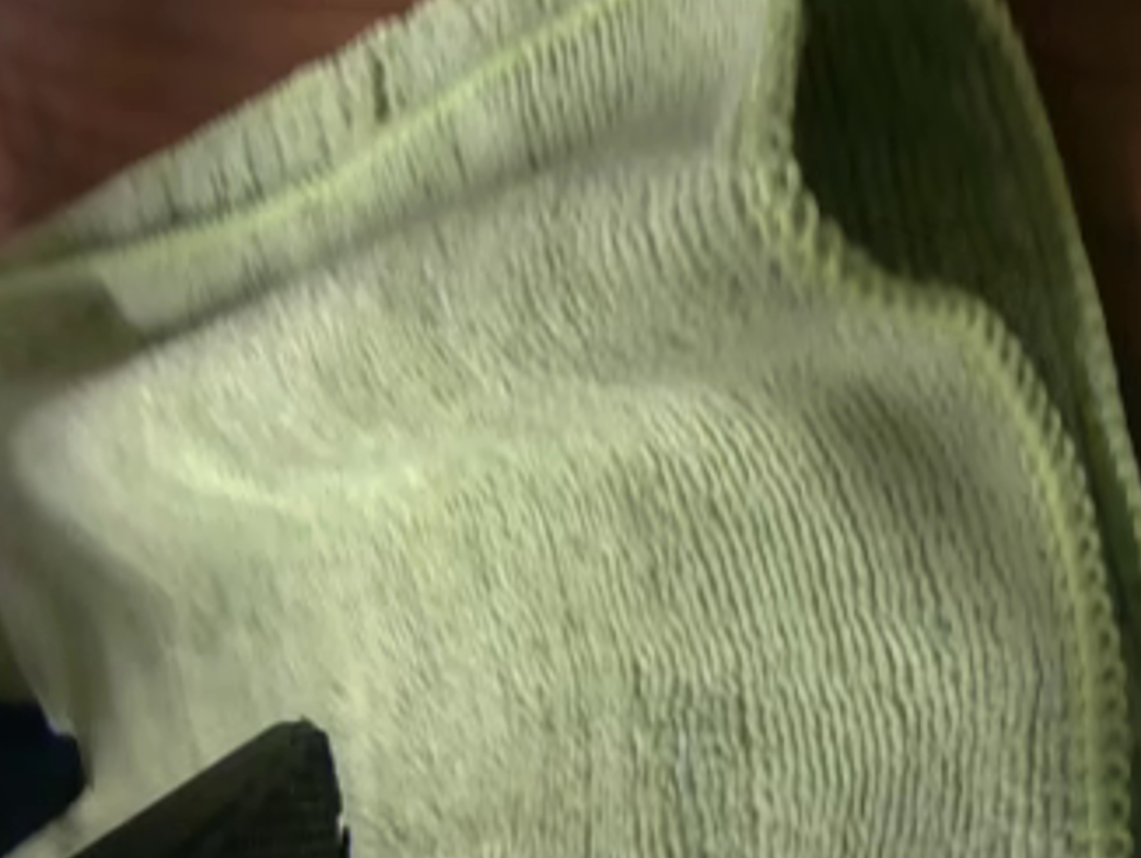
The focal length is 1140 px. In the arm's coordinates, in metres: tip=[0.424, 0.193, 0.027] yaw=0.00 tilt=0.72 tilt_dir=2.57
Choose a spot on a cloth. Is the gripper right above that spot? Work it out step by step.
Cloth: pixel (516, 429)
Spot straight below the gripper: (912, 701)
Gap right in the image ≈ -0.055 m
Gap up in the image ≈ 0.026 m
Image right, in the arm's axes = (cos(yaw), sin(yaw)) = (cos(0.00), sin(0.00)) = (1.000, 0.000)
Image up, in the arm's axes = (-sin(yaw), cos(yaw)) = (0.000, 1.000)
Move = gap right · image right + gap up · image up = -0.055 · (1.000, 0.000) + 0.026 · (0.000, 1.000) = (-0.055, 0.026) m
New position = tip + move = (0.424, 0.193) + (-0.055, 0.026) = (0.369, 0.219) m
Length of the move = √((-0.055)² + 0.026²) = 0.061 m
Lined up (within 0.02 m)? 0.061 ≥ 0.02, so no
